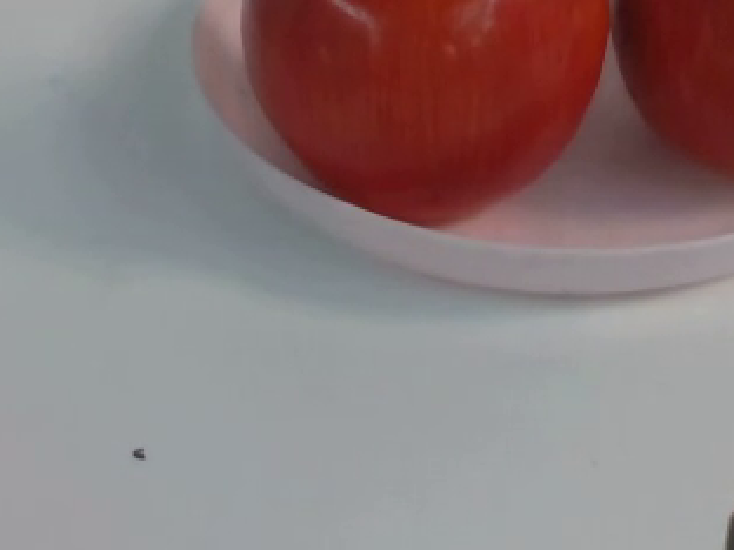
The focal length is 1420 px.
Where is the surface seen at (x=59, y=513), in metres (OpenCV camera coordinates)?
(-0.060, 0.047, 0.274)

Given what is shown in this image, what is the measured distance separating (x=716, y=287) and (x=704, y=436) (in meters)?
0.046

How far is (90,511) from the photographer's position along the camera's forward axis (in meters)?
0.274

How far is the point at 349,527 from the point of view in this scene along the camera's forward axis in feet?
0.881

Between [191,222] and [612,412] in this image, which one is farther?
[191,222]

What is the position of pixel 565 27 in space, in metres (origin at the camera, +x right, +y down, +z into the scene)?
(0.039, -0.049, 0.286)

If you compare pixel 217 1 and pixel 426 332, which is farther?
pixel 217 1

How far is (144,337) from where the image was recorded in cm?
31.1

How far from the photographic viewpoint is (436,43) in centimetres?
27.9

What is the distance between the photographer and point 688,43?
30.1 centimetres

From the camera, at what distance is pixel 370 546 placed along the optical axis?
10.44 inches

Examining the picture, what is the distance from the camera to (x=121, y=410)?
294 millimetres

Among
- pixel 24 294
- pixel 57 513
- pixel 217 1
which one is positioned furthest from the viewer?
pixel 217 1

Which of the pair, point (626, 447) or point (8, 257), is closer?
point (626, 447)

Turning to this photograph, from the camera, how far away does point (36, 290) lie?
32.4 cm

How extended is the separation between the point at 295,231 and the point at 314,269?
0.015m

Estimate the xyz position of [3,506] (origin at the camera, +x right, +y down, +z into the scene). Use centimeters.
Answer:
(-7.1, 4.6, 27.5)

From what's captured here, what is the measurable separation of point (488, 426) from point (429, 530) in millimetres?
29

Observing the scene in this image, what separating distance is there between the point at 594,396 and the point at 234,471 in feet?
0.247

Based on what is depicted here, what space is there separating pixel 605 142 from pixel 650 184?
0.019 meters

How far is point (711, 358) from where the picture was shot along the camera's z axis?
0.986 ft

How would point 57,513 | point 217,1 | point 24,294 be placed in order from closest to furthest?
point 57,513
point 24,294
point 217,1

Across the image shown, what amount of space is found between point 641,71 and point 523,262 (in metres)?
0.051
